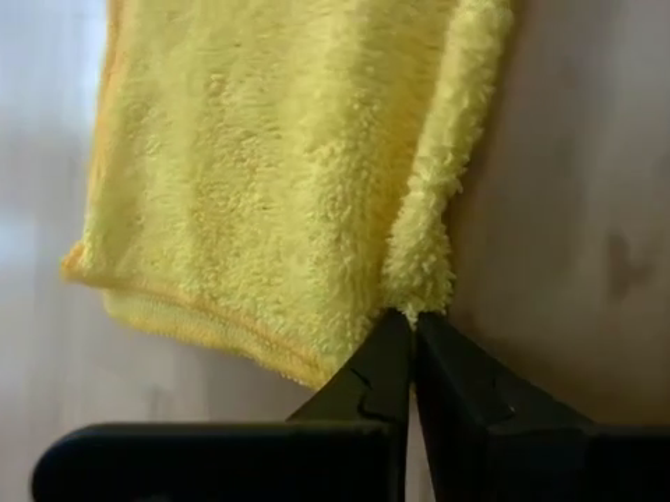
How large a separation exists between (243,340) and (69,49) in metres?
0.13

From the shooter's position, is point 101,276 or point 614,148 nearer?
point 614,148

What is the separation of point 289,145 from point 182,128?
3.8 cm

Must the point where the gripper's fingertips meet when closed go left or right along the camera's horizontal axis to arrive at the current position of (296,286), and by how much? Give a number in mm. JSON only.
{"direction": "left", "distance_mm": 30}

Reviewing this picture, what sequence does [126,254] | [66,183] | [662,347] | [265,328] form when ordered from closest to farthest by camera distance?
[662,347] → [265,328] → [126,254] → [66,183]

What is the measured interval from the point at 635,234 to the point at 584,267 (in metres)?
0.01

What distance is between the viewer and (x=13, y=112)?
0.641 ft

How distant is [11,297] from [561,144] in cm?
21.8

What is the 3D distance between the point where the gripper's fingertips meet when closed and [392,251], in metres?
0.02

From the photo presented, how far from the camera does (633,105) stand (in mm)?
89

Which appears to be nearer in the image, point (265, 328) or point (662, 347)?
point (662, 347)

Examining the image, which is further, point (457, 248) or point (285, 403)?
point (285, 403)

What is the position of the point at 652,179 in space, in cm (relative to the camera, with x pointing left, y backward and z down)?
(-6.6, -8.8, -1.5)

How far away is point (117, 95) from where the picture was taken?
5.67 inches

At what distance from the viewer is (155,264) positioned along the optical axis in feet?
0.46

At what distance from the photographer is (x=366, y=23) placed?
10.6cm

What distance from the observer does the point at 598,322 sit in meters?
0.09

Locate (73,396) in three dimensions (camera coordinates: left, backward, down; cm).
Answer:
(10.2, -18.4, 5.7)

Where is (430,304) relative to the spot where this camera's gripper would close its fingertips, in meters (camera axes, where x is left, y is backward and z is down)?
(-0.003, 0.000, -0.007)

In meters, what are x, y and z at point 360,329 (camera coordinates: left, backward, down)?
(-0.006, -0.108, 0.019)

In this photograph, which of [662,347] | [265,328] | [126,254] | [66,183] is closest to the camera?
[662,347]

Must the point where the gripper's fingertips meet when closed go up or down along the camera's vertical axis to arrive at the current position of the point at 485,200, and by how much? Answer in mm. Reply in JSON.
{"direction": "up", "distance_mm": 32}

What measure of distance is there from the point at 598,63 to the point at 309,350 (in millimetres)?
93

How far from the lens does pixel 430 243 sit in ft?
0.35

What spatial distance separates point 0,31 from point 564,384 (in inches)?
9.60

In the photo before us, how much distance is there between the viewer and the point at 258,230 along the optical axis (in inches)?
4.87

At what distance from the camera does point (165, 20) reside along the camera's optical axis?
0.14m
